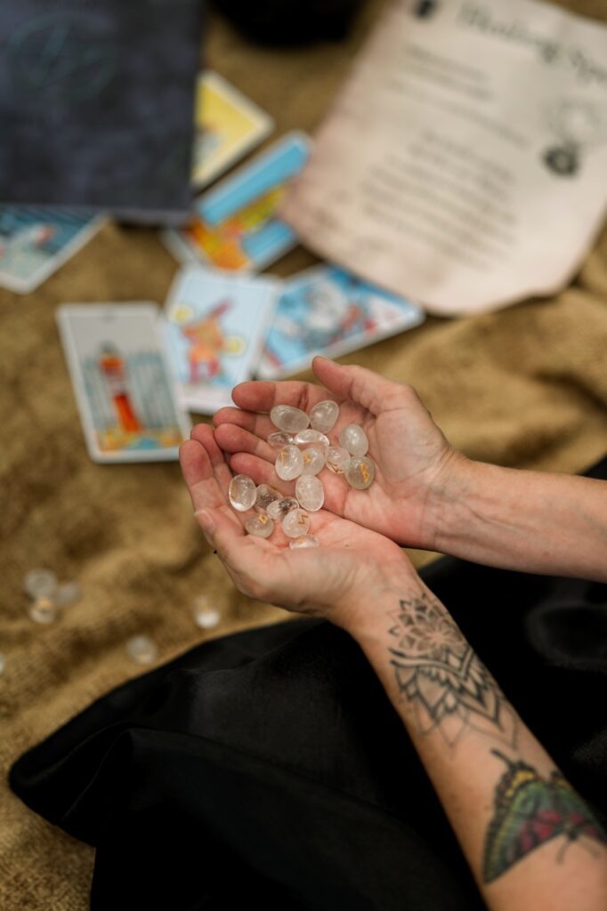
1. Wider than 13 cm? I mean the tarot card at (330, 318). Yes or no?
no
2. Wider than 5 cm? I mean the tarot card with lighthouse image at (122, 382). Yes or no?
yes
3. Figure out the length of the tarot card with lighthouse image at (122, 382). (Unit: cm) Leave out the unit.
11.2
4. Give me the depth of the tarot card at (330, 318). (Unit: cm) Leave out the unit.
89.7
